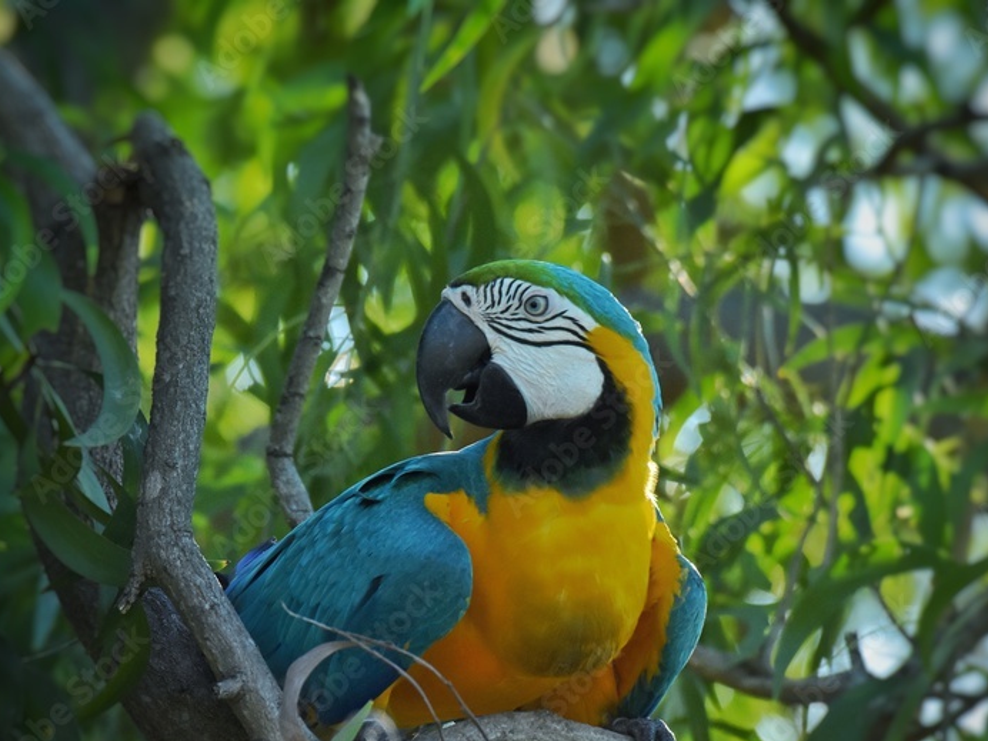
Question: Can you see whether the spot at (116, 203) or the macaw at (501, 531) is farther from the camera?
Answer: spot at (116, 203)

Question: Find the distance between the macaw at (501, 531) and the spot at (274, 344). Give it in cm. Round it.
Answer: 35

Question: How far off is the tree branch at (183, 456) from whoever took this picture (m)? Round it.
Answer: 1.18

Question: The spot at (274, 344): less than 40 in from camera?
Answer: no

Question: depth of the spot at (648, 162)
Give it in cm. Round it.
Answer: 172

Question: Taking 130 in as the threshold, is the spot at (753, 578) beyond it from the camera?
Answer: no

